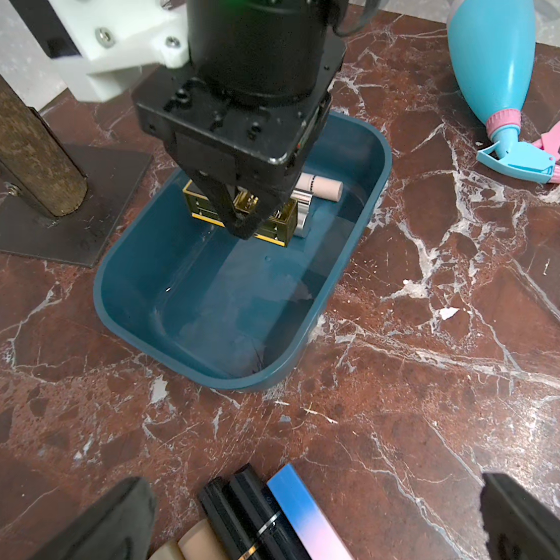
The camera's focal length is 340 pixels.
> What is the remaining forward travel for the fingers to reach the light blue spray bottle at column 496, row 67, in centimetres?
34.2 cm
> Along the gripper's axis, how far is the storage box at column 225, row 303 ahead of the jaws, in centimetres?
20.8 cm
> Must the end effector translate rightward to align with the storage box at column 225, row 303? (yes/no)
no
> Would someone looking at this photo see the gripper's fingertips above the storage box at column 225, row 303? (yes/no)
no
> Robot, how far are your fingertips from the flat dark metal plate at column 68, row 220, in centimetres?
39.0 cm
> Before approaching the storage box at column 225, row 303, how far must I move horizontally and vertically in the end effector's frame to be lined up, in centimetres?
left 8.0 cm and down 5.2 cm
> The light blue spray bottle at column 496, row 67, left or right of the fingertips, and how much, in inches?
right 7.3 in
